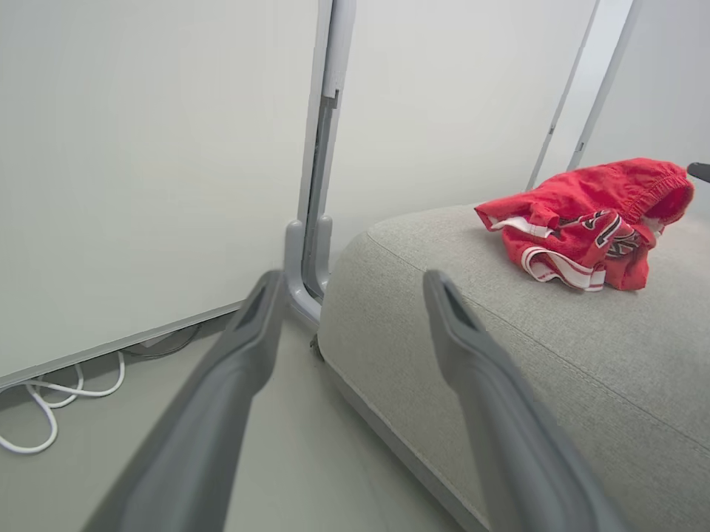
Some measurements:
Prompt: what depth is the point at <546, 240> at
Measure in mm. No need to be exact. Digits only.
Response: 391

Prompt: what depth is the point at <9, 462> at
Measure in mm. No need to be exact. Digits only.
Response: 488

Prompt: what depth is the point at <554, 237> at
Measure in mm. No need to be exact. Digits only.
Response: 394

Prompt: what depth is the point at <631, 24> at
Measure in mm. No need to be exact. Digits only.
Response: 1070

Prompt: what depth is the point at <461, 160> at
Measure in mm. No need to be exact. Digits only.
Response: 1036

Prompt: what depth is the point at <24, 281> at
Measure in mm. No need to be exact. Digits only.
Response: 481

